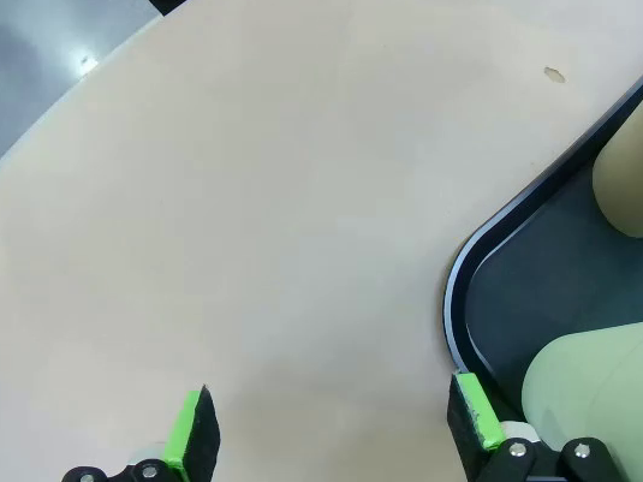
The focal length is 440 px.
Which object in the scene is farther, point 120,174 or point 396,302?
point 120,174

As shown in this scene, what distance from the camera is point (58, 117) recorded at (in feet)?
1.03

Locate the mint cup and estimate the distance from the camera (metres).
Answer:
(607, 399), 0.111 metres

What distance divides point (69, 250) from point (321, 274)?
18.8 centimetres

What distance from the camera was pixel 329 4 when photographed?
0.30m

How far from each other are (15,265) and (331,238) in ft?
0.83

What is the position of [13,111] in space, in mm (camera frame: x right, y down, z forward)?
(-1333, -563, 1493)

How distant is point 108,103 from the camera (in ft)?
1.00

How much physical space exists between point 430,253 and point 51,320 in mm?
267

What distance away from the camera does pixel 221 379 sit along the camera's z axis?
24.7cm

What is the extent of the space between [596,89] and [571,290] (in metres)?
0.15

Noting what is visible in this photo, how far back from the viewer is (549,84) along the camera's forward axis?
0.26 metres

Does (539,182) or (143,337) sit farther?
(143,337)

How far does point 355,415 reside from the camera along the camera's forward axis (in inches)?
9.15

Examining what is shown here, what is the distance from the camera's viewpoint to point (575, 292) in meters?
0.23

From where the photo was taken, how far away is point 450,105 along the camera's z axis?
0.26m

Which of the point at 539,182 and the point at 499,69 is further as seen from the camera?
the point at 499,69

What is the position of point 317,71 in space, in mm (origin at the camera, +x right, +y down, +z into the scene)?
(-2, -116, 283)
